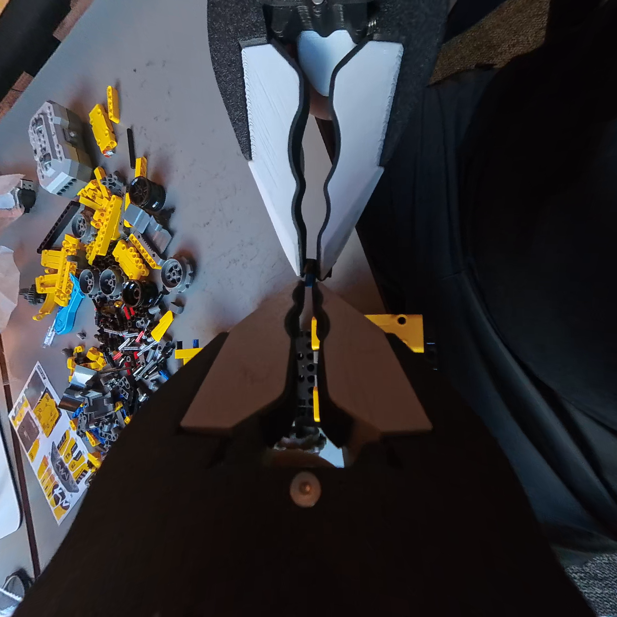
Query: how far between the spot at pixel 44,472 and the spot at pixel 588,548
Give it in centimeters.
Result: 63.4 cm.
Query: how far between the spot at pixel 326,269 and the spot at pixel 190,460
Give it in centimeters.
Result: 11.1 cm.
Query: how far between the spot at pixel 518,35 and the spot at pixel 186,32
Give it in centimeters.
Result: 94.2 cm.
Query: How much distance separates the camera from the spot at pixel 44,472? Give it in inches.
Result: 14.6 in.
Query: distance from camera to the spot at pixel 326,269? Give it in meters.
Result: 0.147 m.
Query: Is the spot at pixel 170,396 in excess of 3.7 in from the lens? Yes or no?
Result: No.
